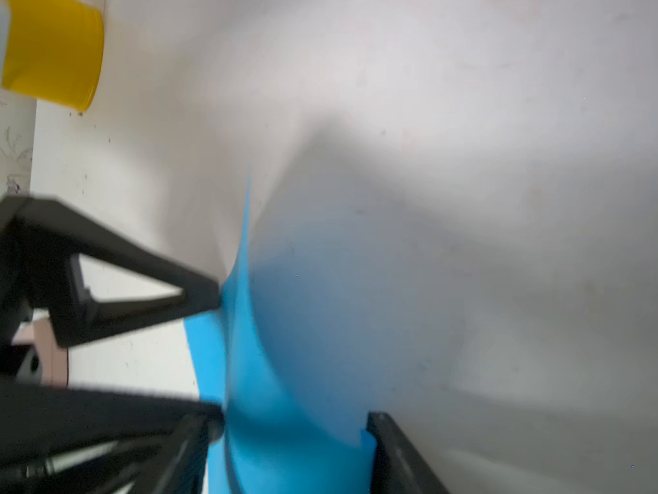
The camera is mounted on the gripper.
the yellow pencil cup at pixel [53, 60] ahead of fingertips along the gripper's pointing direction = 24.3cm
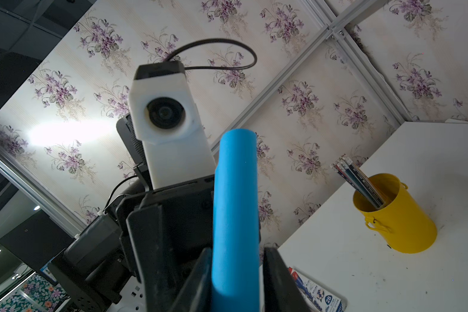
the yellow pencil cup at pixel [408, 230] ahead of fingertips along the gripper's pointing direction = 20.4cm
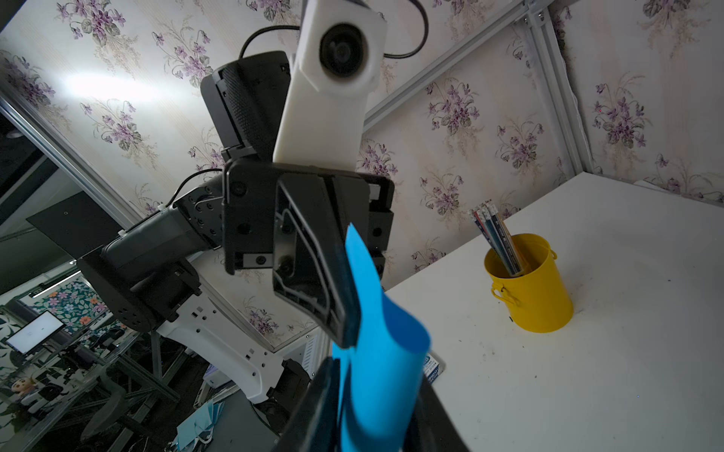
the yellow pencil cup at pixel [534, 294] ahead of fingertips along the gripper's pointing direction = 22.4cm
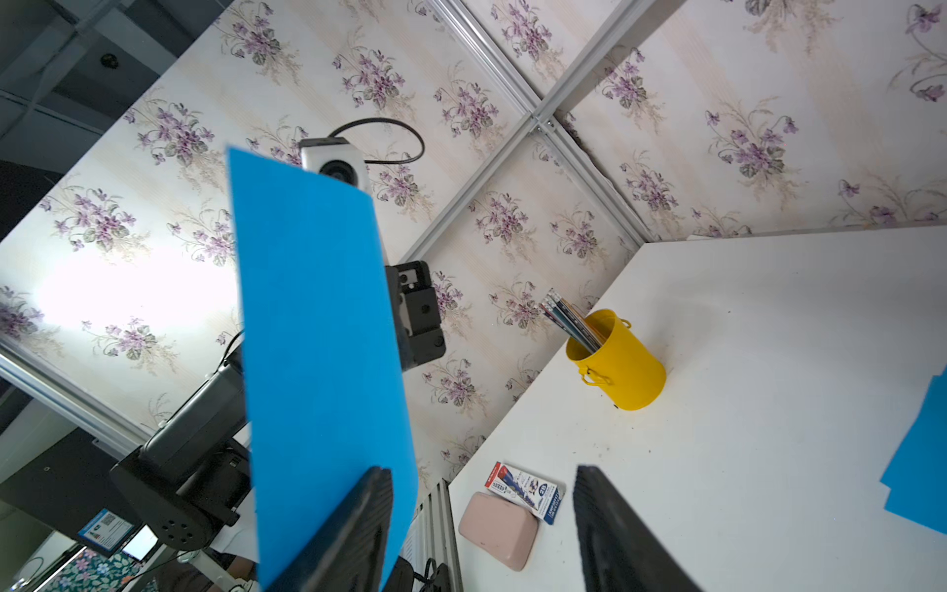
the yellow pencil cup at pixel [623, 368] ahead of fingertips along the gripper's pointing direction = 31.2cm
